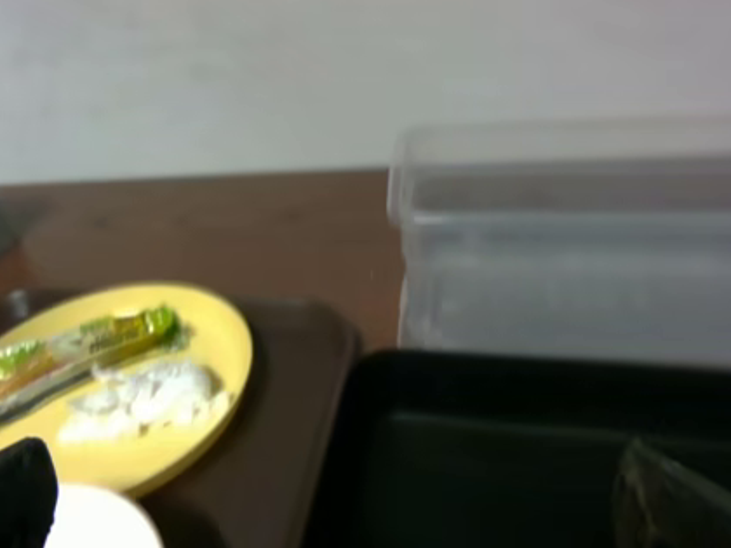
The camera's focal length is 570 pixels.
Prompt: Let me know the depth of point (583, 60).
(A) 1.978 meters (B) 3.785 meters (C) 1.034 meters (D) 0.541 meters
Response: D

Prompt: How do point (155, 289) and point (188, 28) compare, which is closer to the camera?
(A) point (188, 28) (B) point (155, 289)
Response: B

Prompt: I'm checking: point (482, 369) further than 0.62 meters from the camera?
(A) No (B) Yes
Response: A

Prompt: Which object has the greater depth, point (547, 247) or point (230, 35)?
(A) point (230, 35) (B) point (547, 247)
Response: A

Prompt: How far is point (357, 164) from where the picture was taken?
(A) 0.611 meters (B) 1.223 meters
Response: A

